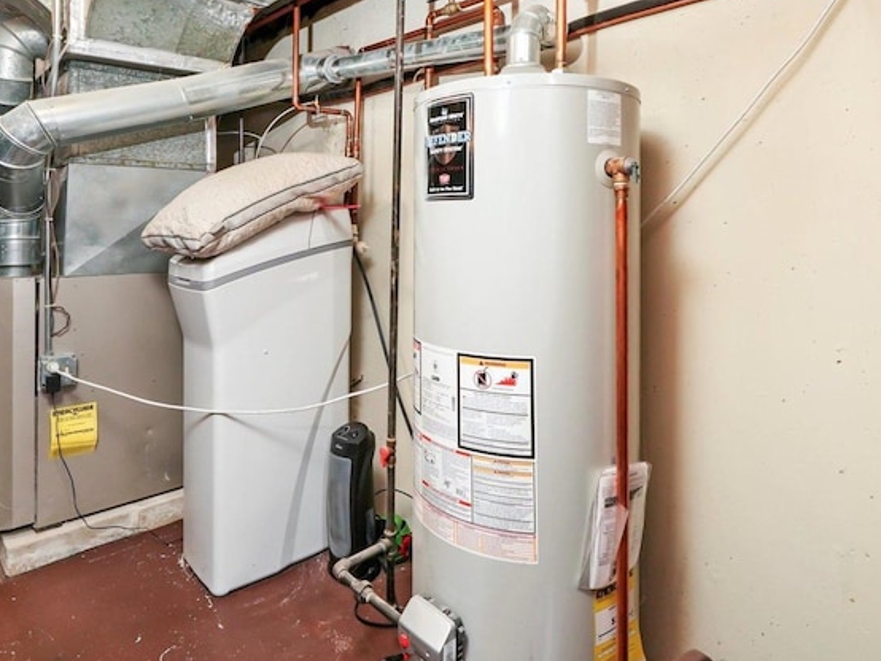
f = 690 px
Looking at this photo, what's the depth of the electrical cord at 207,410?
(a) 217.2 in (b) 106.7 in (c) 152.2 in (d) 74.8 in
d

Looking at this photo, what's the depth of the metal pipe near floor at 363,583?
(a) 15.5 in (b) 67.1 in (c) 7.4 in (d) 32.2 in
b

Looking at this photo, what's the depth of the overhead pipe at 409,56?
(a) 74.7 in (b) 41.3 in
a

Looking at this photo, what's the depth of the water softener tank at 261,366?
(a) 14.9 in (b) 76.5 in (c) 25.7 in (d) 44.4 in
b

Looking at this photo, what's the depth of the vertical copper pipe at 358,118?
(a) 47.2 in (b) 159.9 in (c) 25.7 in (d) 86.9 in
d

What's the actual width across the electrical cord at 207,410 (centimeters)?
0.9 cm.

